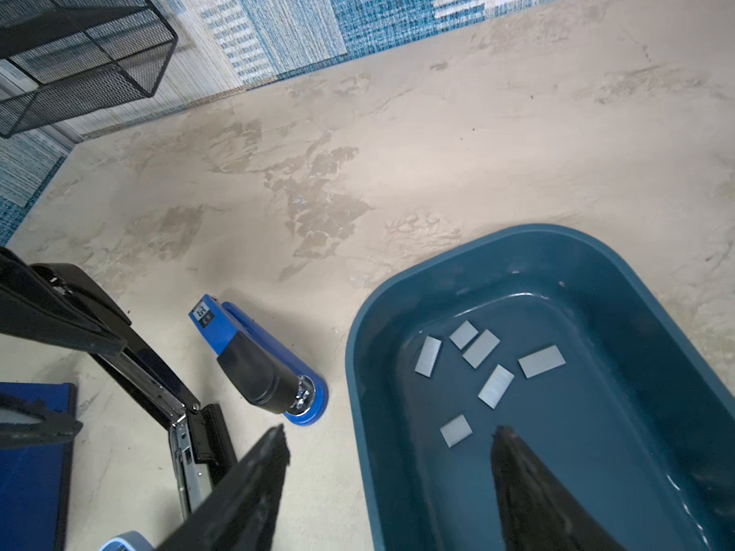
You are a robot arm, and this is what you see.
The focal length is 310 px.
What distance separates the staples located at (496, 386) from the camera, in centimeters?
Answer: 20.4
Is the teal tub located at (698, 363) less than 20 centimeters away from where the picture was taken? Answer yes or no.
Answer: yes
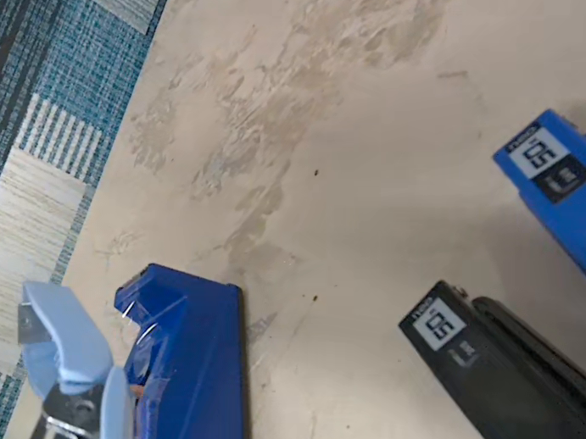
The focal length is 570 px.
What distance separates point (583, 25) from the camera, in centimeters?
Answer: 29.4
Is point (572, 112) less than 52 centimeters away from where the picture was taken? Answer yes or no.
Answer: yes
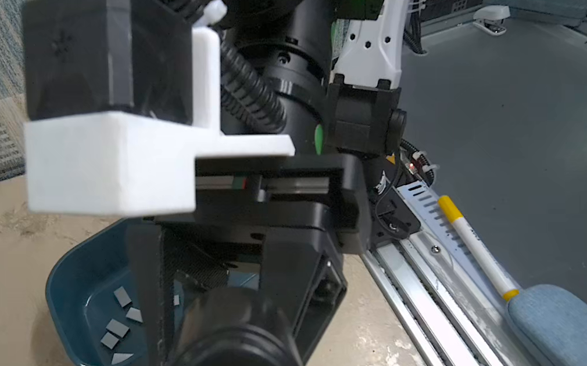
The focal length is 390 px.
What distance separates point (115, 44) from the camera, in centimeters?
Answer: 7.2
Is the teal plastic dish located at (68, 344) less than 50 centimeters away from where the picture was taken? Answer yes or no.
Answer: yes
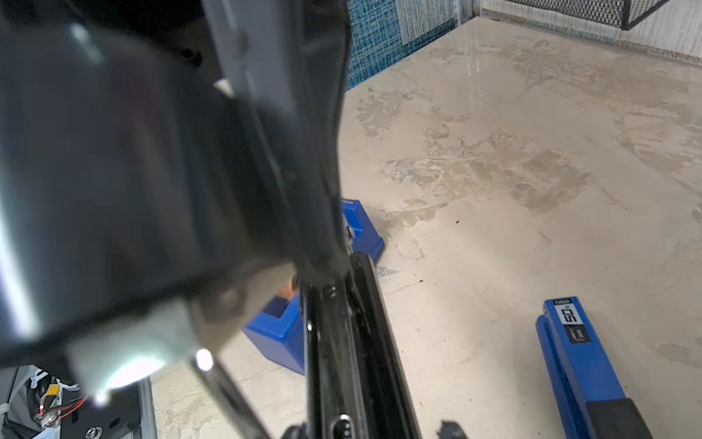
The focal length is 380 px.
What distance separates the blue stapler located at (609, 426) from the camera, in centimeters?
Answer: 19.7
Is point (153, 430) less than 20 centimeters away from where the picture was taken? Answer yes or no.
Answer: no
